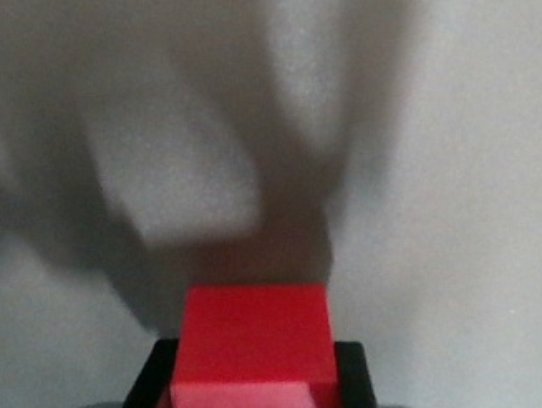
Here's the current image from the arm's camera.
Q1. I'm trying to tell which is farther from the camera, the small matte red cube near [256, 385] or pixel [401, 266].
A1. pixel [401, 266]

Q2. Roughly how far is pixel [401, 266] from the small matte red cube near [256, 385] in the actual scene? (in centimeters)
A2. approx. 5.6 centimeters

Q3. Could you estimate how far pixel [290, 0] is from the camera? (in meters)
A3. approx. 0.123 meters

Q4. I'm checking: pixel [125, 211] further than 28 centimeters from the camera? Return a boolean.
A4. false

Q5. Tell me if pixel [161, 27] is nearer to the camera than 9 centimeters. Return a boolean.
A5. false

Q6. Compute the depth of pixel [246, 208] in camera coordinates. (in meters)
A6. approx. 0.153 meters

